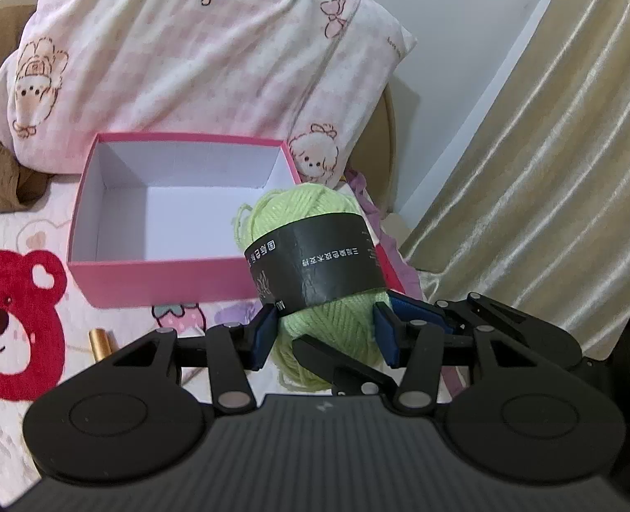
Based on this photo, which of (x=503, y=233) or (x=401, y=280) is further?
(x=503, y=233)

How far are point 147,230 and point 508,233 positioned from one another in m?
0.73

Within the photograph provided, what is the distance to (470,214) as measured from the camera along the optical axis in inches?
27.20

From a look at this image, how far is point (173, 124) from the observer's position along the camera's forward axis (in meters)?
0.38

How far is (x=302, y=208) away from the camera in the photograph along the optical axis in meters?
0.16

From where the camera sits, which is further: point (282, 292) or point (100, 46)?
point (100, 46)

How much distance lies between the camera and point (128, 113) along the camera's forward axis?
1.092 feet

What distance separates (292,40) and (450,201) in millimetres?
521

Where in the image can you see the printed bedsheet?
(27, 314)

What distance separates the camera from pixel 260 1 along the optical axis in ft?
1.02

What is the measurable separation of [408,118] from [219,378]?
86.2 centimetres

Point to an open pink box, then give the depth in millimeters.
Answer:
(154, 273), 274 millimeters

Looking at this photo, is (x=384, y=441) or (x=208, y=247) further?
(x=208, y=247)

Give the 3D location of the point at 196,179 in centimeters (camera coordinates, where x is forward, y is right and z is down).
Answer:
(43.9, -18.2, -11.6)

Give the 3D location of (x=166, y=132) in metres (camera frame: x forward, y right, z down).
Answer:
(0.352, -0.199, -0.161)

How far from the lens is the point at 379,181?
2.789 feet

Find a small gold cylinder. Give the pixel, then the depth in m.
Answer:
[100, 341], 0.270 m

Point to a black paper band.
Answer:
(315, 265)

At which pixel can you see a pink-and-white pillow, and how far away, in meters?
(195, 75), 0.345 meters

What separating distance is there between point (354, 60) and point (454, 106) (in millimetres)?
521

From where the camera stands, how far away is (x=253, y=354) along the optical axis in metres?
0.10

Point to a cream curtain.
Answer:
(546, 170)

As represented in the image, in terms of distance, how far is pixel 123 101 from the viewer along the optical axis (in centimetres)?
31.9
